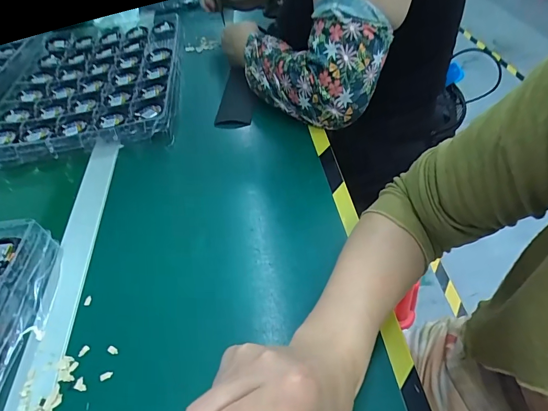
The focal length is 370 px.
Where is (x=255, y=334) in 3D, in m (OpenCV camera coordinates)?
(-0.017, 0.118, 0.330)

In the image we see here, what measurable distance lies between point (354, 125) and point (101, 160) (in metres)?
0.373

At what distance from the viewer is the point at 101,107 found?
0.584 metres

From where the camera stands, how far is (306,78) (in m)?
0.506

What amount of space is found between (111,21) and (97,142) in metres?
0.460

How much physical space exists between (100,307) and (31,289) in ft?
0.221

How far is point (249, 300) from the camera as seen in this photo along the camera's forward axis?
1.166 feet

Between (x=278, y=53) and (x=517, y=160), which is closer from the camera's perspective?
(x=517, y=160)

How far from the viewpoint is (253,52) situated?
0.572 metres

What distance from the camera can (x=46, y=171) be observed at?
541mm

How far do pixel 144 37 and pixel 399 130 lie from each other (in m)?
0.520

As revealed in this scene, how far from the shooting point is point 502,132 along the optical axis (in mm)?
254

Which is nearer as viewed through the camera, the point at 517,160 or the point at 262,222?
the point at 517,160

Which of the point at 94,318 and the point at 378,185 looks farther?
the point at 378,185

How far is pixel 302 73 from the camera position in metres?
0.509

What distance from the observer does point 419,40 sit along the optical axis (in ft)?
1.780

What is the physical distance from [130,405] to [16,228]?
8.78 inches

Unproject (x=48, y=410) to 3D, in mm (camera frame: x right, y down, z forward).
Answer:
(-186, 168, 282)

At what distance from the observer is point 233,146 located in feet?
1.800

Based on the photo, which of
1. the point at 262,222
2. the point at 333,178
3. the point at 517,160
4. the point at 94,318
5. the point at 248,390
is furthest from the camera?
the point at 333,178

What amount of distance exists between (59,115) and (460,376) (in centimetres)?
65.0

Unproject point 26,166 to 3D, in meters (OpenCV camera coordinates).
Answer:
(-0.367, -0.057, 0.530)

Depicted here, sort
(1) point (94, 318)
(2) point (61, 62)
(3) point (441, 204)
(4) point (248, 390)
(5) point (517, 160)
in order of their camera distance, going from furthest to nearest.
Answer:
(2) point (61, 62) → (1) point (94, 318) → (3) point (441, 204) → (5) point (517, 160) → (4) point (248, 390)
